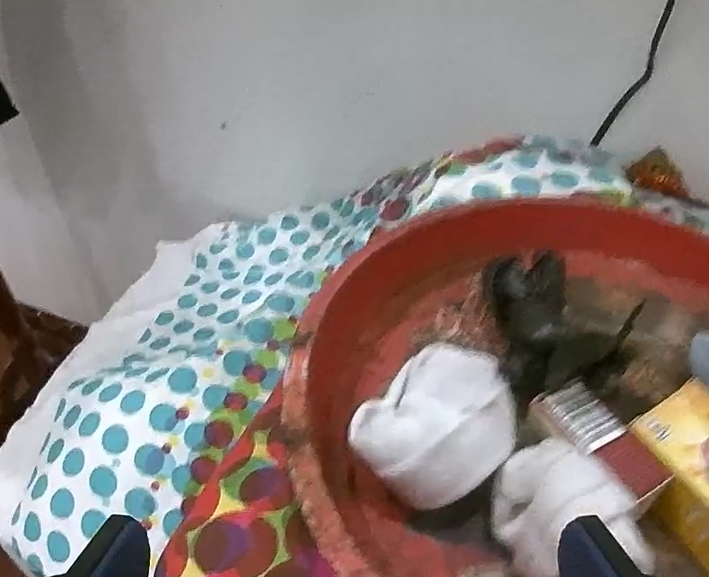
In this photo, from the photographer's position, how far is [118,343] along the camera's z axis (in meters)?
0.530

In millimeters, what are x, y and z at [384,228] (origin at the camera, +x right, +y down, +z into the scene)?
(26, -52, 456)

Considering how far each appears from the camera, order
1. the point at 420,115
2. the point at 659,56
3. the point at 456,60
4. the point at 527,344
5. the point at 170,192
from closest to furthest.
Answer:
the point at 527,344, the point at 659,56, the point at 456,60, the point at 420,115, the point at 170,192

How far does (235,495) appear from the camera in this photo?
20.6 centimetres

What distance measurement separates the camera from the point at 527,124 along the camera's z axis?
1.600 feet

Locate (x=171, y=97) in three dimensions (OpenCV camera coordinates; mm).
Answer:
(-247, -270, 665)

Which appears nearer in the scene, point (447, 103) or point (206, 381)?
point (206, 381)

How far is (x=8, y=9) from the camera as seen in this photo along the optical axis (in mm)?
685

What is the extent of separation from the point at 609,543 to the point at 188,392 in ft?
1.164

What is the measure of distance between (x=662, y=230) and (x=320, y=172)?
41.5cm

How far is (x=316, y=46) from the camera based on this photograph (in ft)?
1.772

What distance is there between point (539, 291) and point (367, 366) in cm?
9.7

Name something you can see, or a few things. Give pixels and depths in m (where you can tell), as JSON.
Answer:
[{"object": "round red tray", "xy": [323, 407]}, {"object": "dotted cloth", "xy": [151, 391], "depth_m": 0.392}, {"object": "red box", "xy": [598, 432], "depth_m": 0.186}]

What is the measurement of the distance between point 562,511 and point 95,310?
115.2 cm

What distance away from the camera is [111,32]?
63.7cm

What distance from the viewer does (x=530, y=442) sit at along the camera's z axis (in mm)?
202

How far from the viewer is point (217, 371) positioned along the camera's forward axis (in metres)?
0.404

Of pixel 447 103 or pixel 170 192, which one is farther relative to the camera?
pixel 170 192
